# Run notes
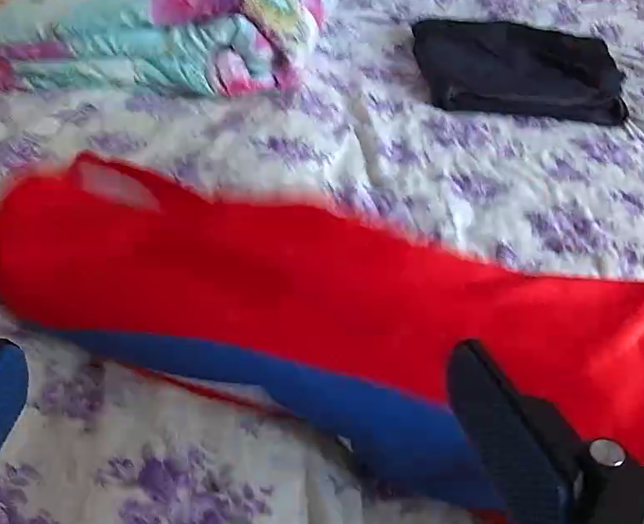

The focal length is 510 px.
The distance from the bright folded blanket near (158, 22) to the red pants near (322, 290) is 36.8 centimetres.
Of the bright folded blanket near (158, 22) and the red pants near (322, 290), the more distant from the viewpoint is the bright folded blanket.
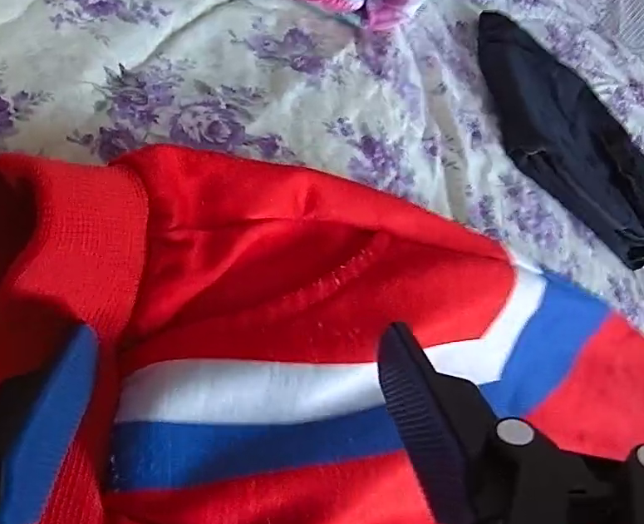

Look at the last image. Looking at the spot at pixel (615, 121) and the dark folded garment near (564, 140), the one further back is the spot at pixel (615, 121).
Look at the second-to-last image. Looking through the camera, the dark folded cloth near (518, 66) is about 56.2 centimetres away.
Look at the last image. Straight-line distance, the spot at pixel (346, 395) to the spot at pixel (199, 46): 15.1 centimetres.
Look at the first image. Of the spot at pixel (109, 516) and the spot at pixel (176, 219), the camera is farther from the spot at pixel (176, 219).
